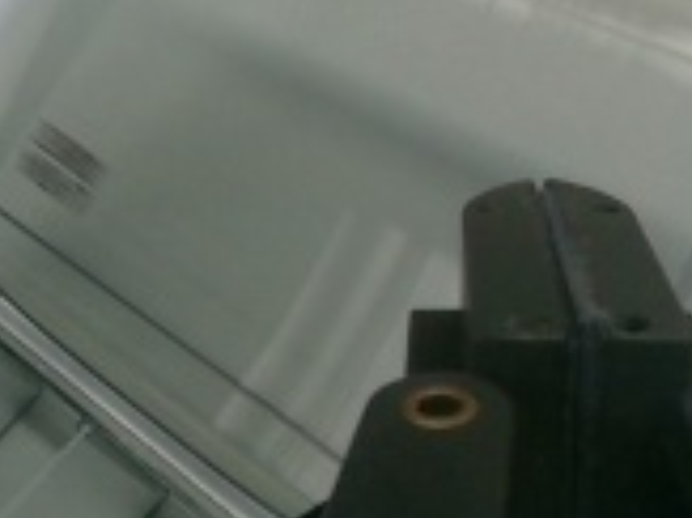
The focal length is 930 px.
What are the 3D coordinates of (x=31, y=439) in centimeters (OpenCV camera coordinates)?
(-7.7, 4.5, 24.3)

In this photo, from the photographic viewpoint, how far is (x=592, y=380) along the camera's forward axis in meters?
0.076

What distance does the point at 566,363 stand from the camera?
0.076 metres

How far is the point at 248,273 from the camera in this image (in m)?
0.251

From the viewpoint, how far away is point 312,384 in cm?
23.2

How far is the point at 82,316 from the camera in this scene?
0.257 metres

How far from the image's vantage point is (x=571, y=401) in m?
0.077

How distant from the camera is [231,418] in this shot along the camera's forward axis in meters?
0.232

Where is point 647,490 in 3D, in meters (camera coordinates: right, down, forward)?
(0.026, 0.020, 0.077)

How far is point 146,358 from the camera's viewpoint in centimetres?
24.6

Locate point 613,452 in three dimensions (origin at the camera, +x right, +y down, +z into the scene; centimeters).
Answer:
(2.3, 1.6, 7.7)

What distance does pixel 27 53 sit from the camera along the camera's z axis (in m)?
0.329
